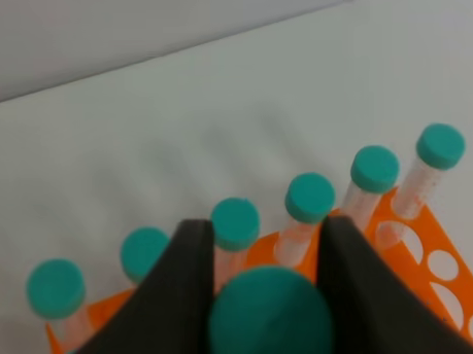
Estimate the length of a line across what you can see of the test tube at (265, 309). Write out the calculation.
True size ≈ 1.8 cm
Edge pixels: (212, 309), (328, 309)
Size in pixels = 328 − 212 = 116 px
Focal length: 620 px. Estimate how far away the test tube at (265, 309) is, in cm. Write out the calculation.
Distance = focal length × true size ÷ size in pixels = 620 × 1.8 ÷ 116 = 9.6 cm
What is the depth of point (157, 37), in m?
0.407
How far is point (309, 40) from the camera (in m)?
0.427
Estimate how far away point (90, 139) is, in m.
0.360
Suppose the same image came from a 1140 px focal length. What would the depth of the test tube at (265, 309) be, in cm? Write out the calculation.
Distance = focal length × true size ÷ size in pixels = 1140 × 1.8 ÷ 116 = 17.7 cm
